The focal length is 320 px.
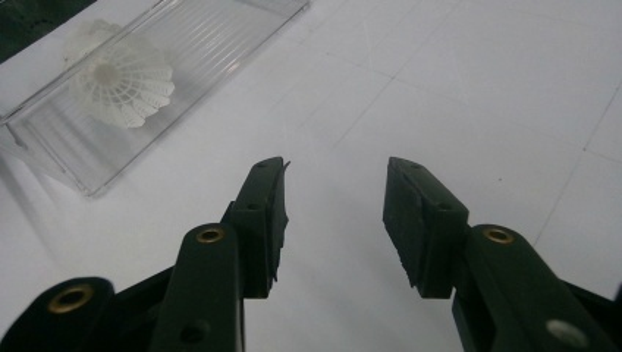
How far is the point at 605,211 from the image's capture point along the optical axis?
15.6 centimetres

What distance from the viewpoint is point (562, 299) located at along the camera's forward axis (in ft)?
0.171

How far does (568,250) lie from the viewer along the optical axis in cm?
15.0

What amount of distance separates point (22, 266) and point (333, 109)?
0.234m

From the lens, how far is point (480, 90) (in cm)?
20.9

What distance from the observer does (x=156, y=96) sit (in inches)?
9.67

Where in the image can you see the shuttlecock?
(125, 81)

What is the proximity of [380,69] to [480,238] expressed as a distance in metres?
0.192

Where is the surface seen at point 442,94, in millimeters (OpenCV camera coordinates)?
(88, -54, 213)

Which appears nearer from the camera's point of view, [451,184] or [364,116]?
[451,184]

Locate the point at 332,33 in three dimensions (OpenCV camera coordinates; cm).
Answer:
(1.9, -12.1, 26.9)

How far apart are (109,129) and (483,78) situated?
0.941 feet

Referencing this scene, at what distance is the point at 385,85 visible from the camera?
22.7 cm

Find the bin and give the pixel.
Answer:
(147, 96)

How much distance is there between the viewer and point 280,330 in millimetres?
158

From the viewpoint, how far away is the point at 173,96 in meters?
0.265

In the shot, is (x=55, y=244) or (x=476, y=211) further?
(x=55, y=244)

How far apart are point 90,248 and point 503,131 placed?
10.63 inches
